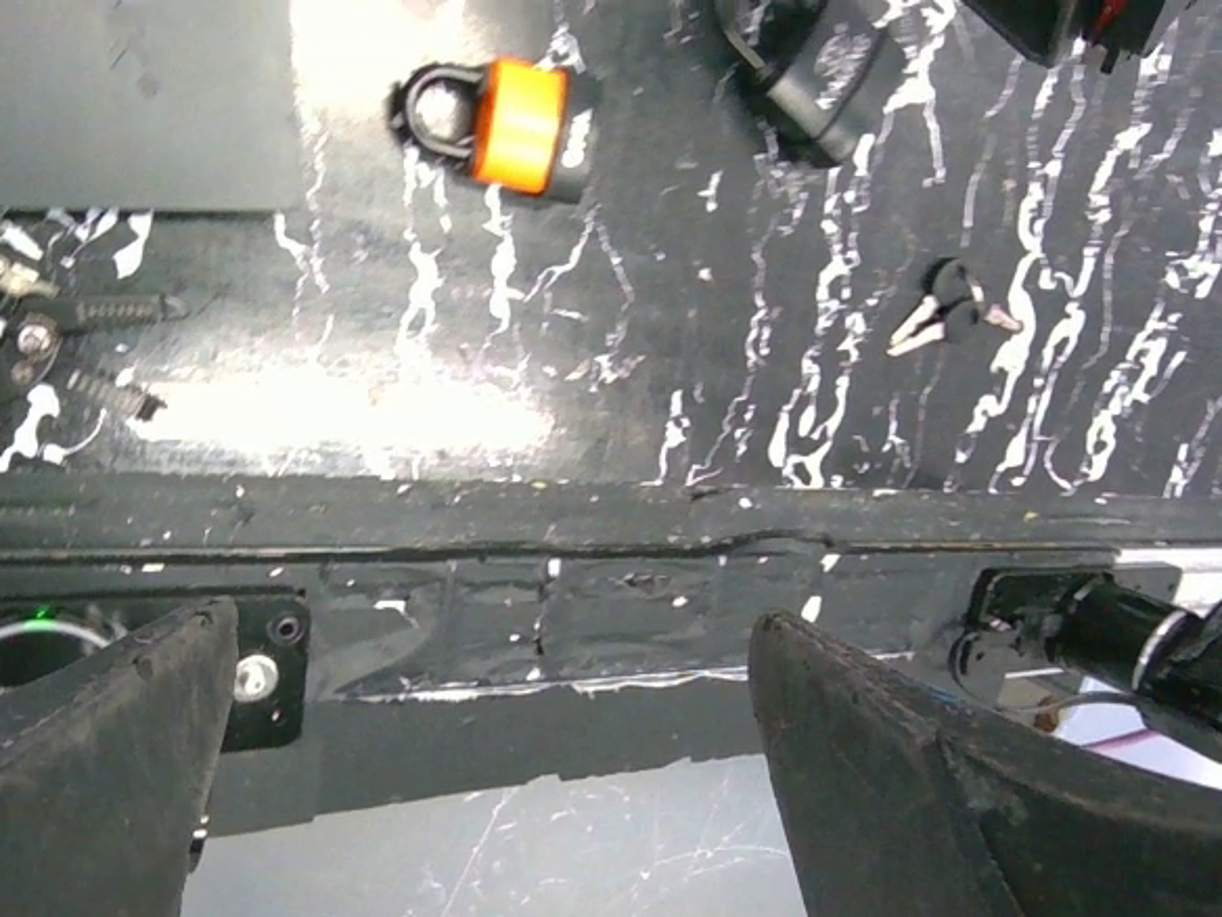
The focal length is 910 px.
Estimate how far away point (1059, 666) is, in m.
0.59
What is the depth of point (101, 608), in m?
0.33
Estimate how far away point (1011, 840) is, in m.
0.07
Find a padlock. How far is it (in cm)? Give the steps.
Pixel: (522, 151)
Endpoints: (396, 101), (593, 140)
Size in pixels = √((593 − 396)² + (140 − 101)²) = 201 px
Actual size ≈ 7.3 cm
Distance = focal length × actual size ÷ size in pixels = 910 × 7.3 ÷ 201 = 33.0 cm
